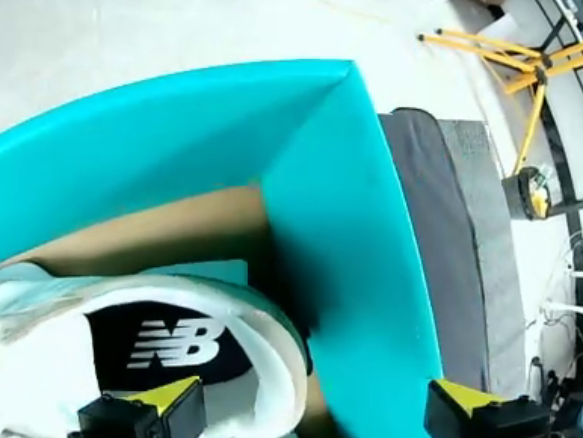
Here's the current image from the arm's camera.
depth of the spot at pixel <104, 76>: 93 cm
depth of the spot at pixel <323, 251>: 16 cm
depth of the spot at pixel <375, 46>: 135 cm
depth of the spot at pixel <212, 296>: 11 cm
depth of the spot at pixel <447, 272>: 29 cm
